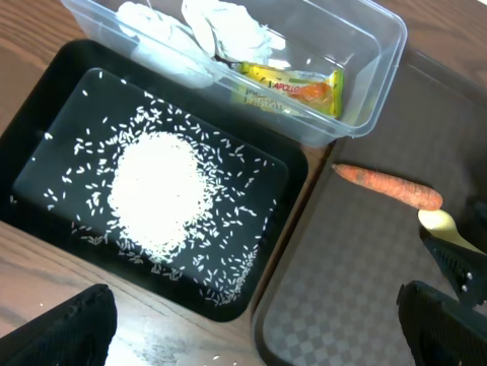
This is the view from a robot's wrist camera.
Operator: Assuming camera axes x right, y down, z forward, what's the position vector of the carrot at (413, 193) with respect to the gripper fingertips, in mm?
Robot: (185, -22, 286)
